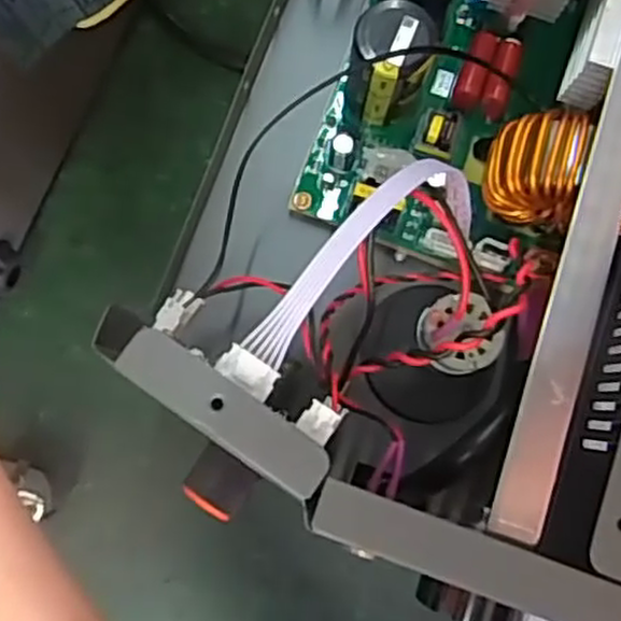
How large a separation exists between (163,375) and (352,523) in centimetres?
6.5

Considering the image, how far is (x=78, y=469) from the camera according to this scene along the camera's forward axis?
0.378m

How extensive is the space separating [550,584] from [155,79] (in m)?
0.307

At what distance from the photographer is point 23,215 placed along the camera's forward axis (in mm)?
375

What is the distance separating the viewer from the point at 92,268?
0.388 meters

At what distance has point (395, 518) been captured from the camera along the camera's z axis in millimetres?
212

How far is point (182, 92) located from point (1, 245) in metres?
0.119

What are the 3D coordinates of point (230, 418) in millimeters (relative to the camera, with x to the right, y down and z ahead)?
(-22, 29, 215)

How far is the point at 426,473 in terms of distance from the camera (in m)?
0.265

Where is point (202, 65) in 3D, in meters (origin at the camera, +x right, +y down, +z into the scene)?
(-0.057, -0.130, 0.396)

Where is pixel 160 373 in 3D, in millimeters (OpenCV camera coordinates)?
(-41, 17, 215)

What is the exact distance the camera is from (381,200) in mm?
228

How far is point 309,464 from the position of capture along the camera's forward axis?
215mm

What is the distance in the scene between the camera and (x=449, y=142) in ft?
0.963

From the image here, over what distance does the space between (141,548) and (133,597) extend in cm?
2.2

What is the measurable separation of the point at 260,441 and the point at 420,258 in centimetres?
12.1

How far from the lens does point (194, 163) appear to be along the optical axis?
387 mm

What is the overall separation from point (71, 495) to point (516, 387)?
0.721 ft
